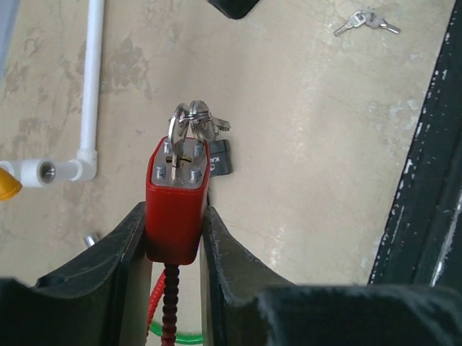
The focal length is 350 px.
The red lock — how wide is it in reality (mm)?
18mm
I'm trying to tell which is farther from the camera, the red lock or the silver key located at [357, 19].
the silver key
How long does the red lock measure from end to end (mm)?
32mm
